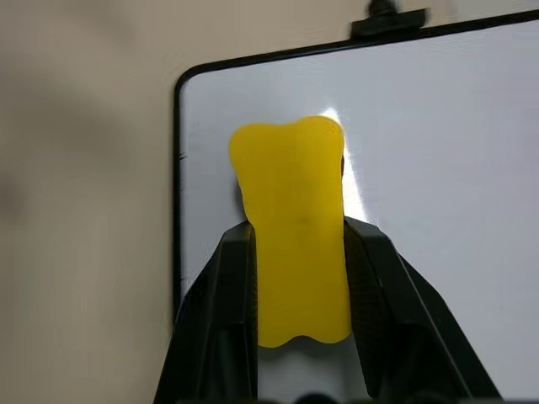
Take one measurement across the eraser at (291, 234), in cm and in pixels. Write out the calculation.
True span ≈ 6.1 cm
Opposite edges: (284, 124), (299, 335)
Span in the image = √((299 − 284)² + (335 − 124)²) = 212 px
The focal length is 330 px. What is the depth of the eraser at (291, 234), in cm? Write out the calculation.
Depth = focal length × true span / span in the image = 330 × 6.1 / 212 = 9.5 cm
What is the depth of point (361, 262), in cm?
7.8
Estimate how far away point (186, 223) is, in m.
0.123
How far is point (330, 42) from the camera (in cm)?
14.6
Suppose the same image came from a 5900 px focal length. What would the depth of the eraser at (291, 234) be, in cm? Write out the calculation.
Depth = focal length × true span / span in the image = 5900 × 6.1 / 212 = 169.8 cm
